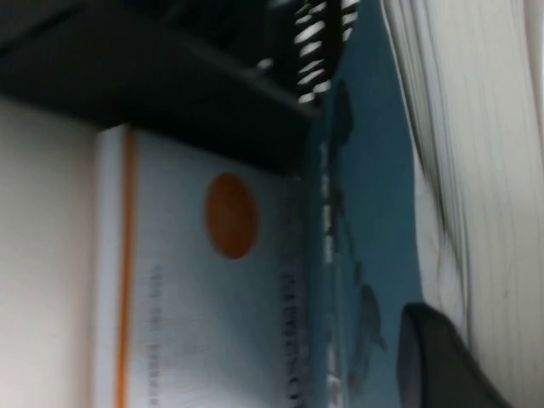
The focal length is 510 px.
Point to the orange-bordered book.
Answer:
[195,280]

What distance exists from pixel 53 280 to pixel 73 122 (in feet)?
0.285

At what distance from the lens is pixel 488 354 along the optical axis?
98 millimetres

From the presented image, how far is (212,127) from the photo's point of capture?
302 mm

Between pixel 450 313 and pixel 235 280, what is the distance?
22.8 centimetres

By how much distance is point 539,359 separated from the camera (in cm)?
9.7

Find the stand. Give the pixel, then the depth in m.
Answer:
(170, 85), 0.254 m

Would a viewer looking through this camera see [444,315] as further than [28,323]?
No

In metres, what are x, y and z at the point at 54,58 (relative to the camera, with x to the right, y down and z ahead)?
(-0.094, -0.067, 0.227)

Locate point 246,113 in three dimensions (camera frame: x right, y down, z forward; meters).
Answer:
(-0.012, -0.055, 0.287)

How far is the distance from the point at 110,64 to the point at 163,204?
0.284 ft

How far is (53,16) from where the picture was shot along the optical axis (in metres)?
0.206

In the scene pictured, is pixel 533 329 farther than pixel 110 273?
No

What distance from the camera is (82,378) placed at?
26.1 cm

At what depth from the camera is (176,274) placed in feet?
0.954

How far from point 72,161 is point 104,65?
0.072m

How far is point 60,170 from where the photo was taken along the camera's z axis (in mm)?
278

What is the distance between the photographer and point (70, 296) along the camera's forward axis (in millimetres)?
268
